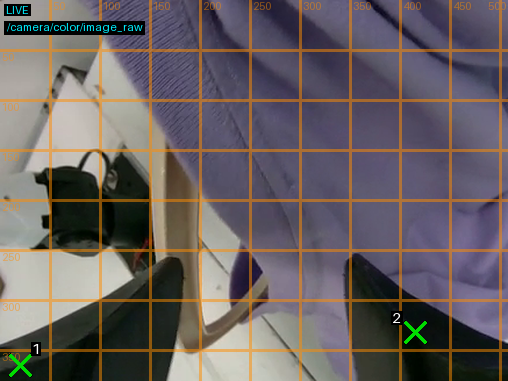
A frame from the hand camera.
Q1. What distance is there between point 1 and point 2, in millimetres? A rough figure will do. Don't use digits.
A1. Sixty-three millimetres

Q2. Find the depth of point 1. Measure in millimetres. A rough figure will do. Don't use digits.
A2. Sixty-four millimetres

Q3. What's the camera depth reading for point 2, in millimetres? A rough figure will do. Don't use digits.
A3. Eighty millimetres

